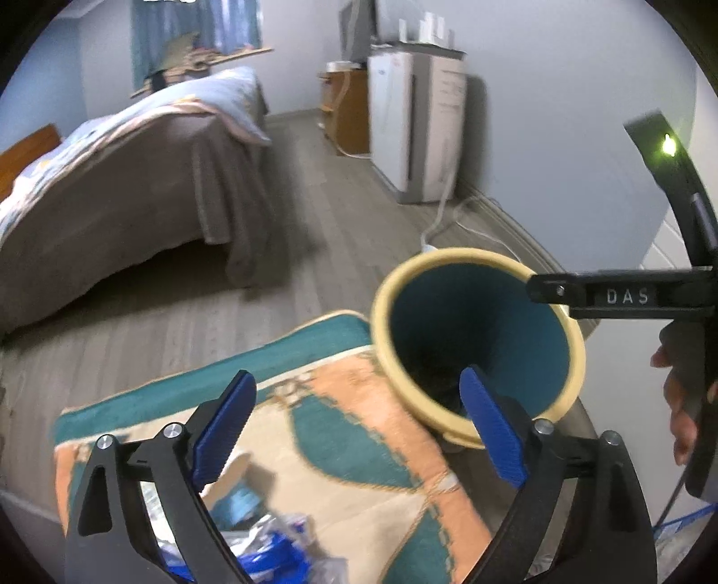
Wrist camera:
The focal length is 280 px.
> For this image, determine the depth of pixel x=447, y=80.
That's 65.7cm.
> Which has the larger distance to the camera, pixel x=242, y=231 or pixel x=174, y=405?
Pixel x=242, y=231 is more distant.
> Estimate how far from the lens pixel x=524, y=306 is.
It's roughly 34.5cm from the lens.
> What's the distance from my viewpoint to pixel x=329, y=263?
Estimated at 75.7cm.
> Determine whether pixel x=417, y=121 is positioned at a distance of less than 200cm from the camera. Write 1 for yes and 0 for no.
1
> Pixel x=329, y=263 is how far from pixel x=417, y=121?
It comes to 54.8cm.
> Give me the range from the camera to pixel x=244, y=78.
Around 97.8cm.
